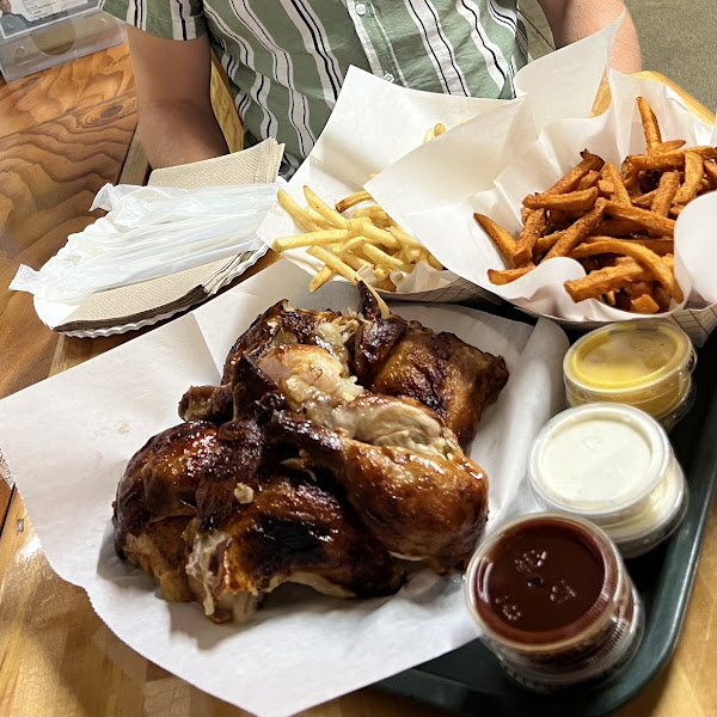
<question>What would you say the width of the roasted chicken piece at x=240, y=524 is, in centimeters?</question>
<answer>9.7 centimeters</answer>
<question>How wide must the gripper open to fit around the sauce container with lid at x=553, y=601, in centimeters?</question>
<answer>7.2 centimeters</answer>
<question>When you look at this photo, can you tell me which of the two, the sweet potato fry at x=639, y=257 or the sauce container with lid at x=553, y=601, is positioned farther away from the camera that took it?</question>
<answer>the sweet potato fry</answer>
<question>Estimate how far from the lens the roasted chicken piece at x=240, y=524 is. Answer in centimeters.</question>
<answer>69.6 centimeters</answer>
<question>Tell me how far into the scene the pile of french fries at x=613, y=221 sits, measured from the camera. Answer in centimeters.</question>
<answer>81.6 centimeters</answer>
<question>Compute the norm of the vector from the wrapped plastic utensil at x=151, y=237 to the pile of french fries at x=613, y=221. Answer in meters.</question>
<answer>0.352 meters</answer>
